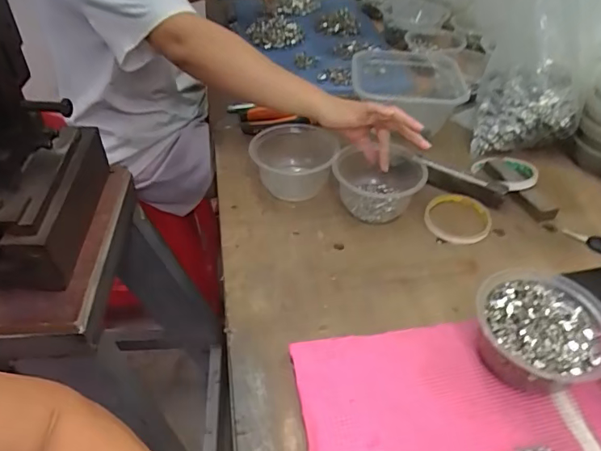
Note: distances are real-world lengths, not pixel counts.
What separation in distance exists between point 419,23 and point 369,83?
289mm

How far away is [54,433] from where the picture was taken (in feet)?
1.04

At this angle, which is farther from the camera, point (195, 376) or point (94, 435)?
point (195, 376)

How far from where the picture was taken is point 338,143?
65.5 centimetres

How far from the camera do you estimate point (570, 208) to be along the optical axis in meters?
0.62

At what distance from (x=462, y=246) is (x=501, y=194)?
10.0cm

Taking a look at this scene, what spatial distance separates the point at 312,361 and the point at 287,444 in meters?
0.07

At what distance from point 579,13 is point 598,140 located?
17.9 cm

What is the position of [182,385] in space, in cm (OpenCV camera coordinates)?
(-30.3, 40.8, 120.7)

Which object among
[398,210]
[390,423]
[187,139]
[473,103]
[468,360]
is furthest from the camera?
[187,139]

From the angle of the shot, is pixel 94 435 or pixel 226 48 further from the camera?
pixel 226 48

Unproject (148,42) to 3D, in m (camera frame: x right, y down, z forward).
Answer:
(-0.227, -0.273, 0.704)

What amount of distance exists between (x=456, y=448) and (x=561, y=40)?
0.59m

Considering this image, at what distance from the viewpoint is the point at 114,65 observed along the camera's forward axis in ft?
2.49

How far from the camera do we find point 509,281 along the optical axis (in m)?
0.45

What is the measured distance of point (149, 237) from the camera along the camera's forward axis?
78.9 centimetres

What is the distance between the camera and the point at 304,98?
2.203 feet

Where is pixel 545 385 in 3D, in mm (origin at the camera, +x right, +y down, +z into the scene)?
(212, 138, 407)

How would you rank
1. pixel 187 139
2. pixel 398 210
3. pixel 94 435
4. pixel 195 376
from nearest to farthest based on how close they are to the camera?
pixel 94 435, pixel 398 210, pixel 187 139, pixel 195 376

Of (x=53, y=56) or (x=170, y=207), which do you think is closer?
(x=53, y=56)

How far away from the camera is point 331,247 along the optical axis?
560 mm

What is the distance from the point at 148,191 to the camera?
100.0 cm

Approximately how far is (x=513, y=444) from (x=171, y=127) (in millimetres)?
808
